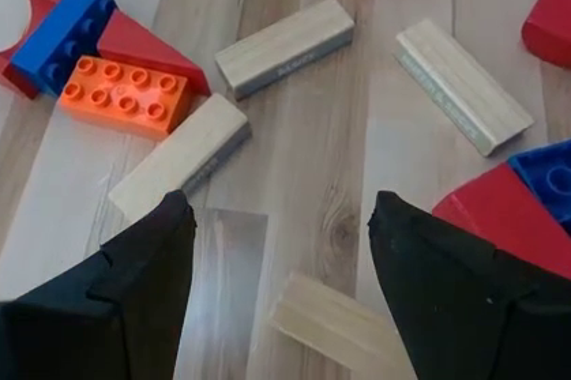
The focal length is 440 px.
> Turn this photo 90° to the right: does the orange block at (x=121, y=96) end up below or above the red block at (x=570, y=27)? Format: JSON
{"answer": "above"}
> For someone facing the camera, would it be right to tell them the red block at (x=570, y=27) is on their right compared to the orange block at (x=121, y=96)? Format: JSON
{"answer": "no"}
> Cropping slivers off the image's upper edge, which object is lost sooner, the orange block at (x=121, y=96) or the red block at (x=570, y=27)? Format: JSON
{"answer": "the red block"}
